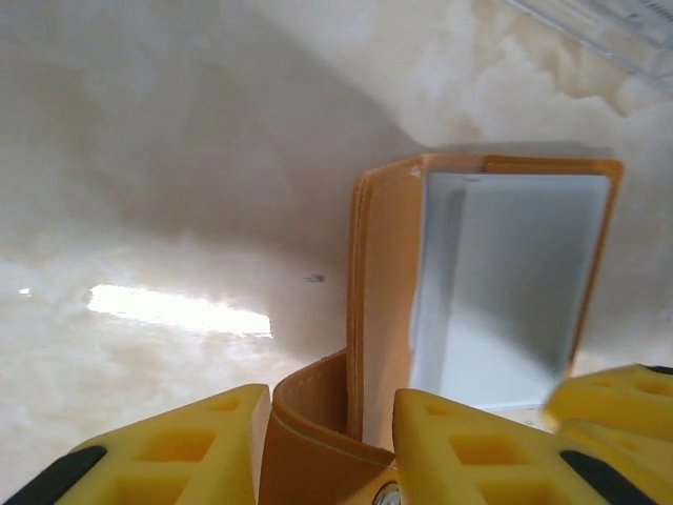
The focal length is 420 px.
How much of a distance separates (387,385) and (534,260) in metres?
0.070

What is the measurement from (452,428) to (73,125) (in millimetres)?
118

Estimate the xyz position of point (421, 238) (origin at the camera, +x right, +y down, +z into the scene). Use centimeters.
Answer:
(2.9, -0.6, 13.3)

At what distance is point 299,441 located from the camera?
84 millimetres

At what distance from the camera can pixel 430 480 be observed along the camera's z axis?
63 millimetres

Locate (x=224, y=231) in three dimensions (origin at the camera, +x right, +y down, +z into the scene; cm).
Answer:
(-3.3, -0.8, 13.0)

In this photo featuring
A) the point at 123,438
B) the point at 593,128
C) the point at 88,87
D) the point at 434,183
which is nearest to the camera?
the point at 123,438

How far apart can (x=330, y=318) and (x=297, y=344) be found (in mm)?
15

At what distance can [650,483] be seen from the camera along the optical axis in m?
0.087

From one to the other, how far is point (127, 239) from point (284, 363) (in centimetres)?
6.8

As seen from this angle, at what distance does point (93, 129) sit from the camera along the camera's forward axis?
112mm

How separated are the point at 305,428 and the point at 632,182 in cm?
16.9

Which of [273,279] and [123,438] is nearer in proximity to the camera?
[123,438]

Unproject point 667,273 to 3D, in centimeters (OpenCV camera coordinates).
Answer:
(15.9, 0.8, 19.2)

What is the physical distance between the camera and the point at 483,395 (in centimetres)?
16.1

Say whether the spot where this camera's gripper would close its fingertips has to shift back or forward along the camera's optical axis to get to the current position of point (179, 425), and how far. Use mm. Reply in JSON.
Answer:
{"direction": "back", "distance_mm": 22}

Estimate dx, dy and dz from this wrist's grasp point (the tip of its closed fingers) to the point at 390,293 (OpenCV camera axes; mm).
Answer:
(17, -23, 30)

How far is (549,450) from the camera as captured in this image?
6.4 cm

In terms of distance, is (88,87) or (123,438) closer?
(123,438)

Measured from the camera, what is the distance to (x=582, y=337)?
0.190 meters

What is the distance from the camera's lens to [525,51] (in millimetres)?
138

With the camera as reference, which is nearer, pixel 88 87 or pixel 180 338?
pixel 88 87

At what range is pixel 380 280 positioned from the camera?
118 mm

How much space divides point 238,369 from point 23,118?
0.323 feet

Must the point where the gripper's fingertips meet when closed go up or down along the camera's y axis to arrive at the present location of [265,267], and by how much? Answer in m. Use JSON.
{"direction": "up", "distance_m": 0.030}

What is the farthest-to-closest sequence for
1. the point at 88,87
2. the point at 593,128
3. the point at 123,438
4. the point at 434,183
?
the point at 593,128
the point at 434,183
the point at 88,87
the point at 123,438

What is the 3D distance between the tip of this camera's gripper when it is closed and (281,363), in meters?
0.060
